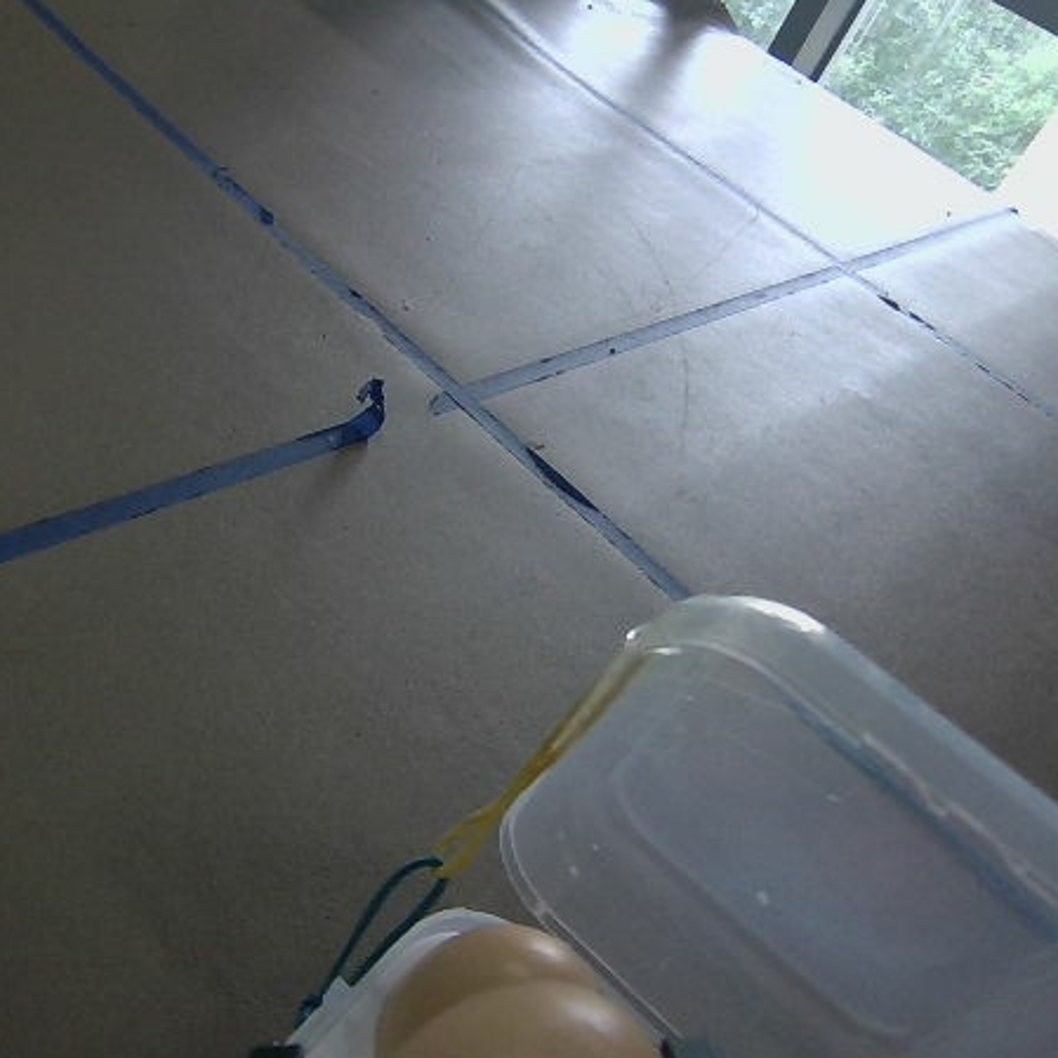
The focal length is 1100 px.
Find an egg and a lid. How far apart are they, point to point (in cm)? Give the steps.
Egg: at (477, 962), depth ≈ 19.1 cm
Lid: at (811, 880), depth ≈ 26.2 cm
Offset across the image ≈ 8.5 cm
Depth offset = 26.2 - 19.1 = 7.1 cm
Total distance = √(offset across the image² + depth offset²) = √(8.5² + 7.1²) = 11.1 cm
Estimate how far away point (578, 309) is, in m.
0.552
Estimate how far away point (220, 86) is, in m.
0.598
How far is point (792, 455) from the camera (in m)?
0.519
